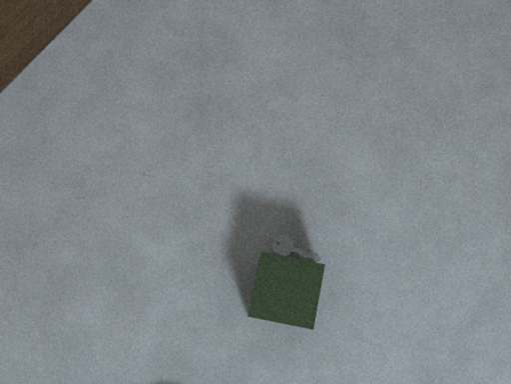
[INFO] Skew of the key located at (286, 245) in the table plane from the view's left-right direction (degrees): 22
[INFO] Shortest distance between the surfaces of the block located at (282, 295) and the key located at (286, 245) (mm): 5
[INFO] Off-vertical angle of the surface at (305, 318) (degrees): 90
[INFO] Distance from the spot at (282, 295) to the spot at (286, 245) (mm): 78
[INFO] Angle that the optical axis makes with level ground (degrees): 80
